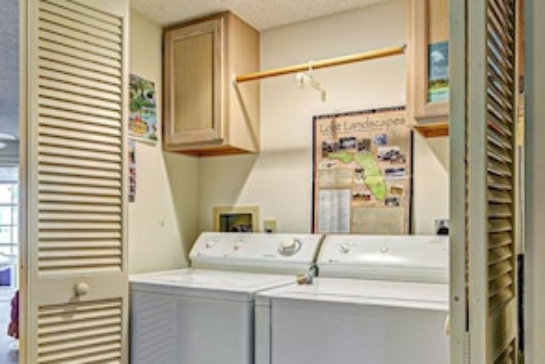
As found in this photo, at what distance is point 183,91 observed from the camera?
2.50 m

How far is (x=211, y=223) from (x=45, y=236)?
3.86 ft

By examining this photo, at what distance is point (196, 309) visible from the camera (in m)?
1.83

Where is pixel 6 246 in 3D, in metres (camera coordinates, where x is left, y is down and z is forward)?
(4.28, 1.03, 7.62)

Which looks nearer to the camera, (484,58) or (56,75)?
(484,58)

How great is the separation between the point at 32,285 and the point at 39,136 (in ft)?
1.68

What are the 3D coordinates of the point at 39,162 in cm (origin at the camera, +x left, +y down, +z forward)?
(81, -7, 167)

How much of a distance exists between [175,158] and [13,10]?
1517mm

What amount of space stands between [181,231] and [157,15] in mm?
1093

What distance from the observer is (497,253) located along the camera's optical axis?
1.07 meters

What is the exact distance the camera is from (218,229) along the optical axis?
2.73 m

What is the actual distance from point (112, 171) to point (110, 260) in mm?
351

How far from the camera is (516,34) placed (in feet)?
4.12

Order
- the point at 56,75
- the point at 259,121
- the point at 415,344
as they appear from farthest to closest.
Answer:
1. the point at 259,121
2. the point at 56,75
3. the point at 415,344

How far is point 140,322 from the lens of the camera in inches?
76.9

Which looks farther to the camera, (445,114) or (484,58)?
(445,114)

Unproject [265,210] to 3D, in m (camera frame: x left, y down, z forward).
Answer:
(0.05, 0.15, 2.62)

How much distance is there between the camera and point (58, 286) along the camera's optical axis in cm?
170

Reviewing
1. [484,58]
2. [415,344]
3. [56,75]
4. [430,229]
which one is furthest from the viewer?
[430,229]

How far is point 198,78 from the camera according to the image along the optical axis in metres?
2.48

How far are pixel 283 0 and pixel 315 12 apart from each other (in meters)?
0.19

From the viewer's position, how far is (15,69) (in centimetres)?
424

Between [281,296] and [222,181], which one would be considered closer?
[281,296]
